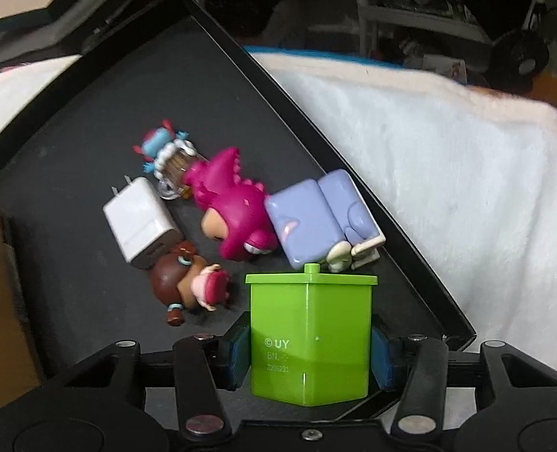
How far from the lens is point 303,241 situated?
16.1 cm

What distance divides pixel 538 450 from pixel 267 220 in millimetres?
158

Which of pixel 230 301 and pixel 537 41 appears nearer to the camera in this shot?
pixel 230 301

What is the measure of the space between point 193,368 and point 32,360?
190 mm

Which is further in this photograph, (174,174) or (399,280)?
(174,174)

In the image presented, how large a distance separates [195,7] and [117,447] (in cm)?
31.5

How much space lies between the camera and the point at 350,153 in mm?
207

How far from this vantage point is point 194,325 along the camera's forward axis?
0.649 ft

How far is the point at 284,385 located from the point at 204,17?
28.2 centimetres

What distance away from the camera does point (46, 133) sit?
0.923ft

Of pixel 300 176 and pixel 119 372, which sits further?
pixel 300 176

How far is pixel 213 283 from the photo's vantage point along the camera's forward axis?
0.180 meters

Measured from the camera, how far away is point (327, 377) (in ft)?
0.351

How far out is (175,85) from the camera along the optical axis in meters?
0.261

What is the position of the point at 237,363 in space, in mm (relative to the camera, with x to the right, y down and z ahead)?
(-13, 40, 100)

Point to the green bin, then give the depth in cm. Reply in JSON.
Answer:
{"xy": [311, 336], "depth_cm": 10.8}

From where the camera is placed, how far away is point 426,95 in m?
0.205

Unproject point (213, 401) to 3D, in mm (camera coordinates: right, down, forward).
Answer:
(-13, 34, 65)
